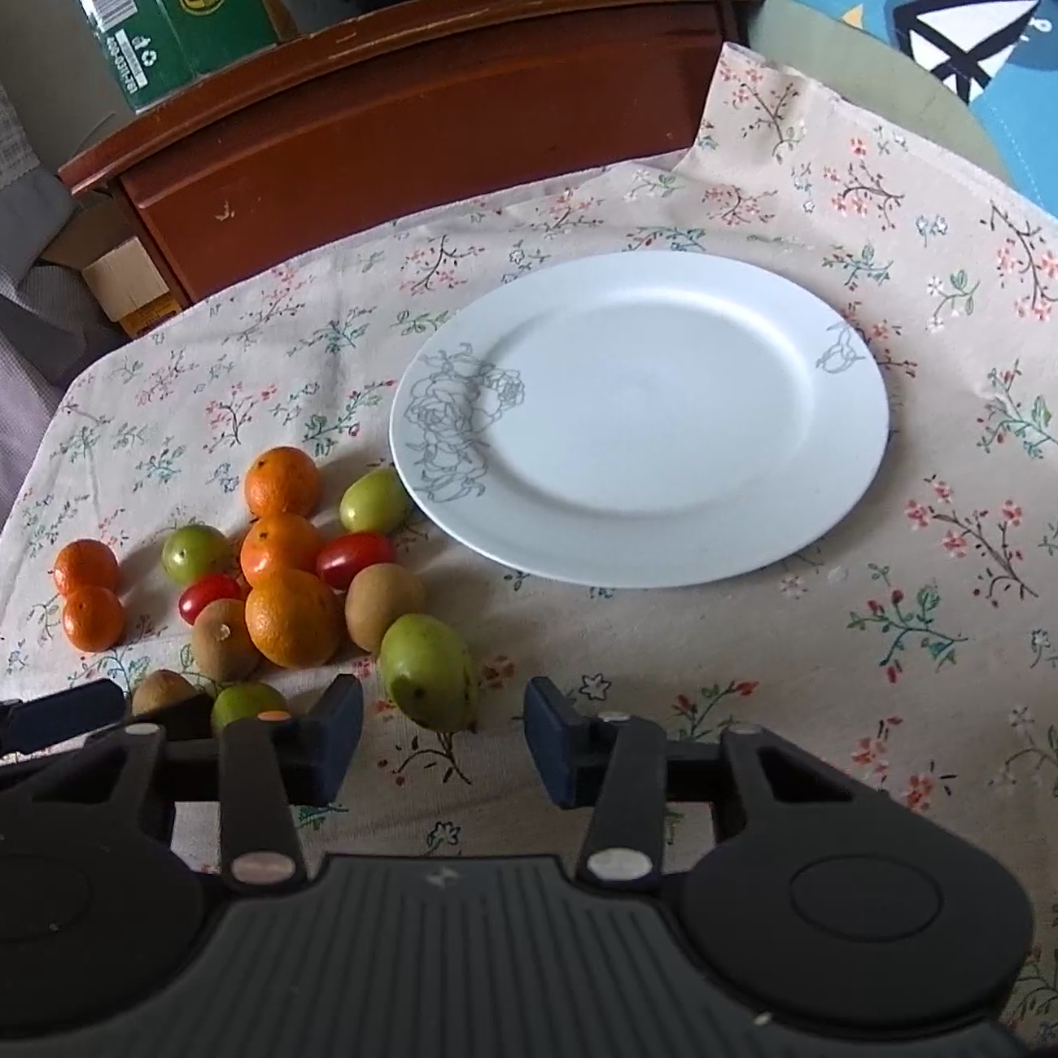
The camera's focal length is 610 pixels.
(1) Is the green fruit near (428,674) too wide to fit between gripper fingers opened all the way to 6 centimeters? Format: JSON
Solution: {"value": false}
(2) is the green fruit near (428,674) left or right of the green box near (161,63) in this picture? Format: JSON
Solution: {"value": "right"}
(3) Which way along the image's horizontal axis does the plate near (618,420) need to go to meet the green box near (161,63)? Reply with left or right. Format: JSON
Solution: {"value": "left"}
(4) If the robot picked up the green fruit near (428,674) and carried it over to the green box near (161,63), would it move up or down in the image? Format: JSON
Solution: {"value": "up"}
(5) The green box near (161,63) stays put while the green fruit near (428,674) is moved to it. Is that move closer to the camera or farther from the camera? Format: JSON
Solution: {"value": "farther"}
